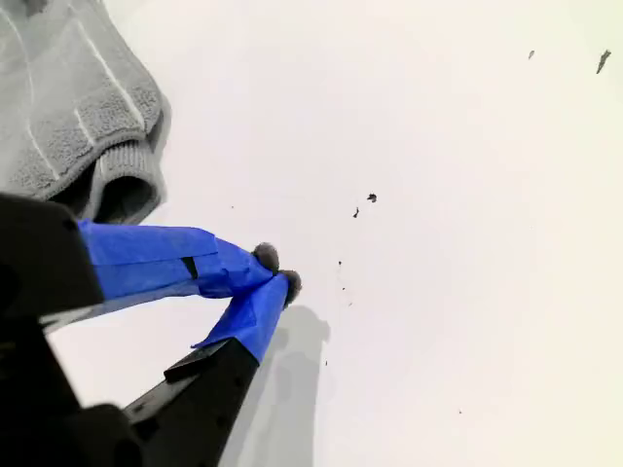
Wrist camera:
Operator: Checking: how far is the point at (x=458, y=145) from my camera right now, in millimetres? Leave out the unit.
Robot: 164
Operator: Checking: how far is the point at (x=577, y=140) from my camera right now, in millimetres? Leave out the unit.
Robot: 146
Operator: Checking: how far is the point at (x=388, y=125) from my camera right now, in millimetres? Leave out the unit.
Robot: 182
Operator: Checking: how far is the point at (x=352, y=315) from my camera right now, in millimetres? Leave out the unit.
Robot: 157
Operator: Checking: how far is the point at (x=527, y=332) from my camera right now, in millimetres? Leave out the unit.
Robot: 131
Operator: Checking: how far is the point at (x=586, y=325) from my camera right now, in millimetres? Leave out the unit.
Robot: 125
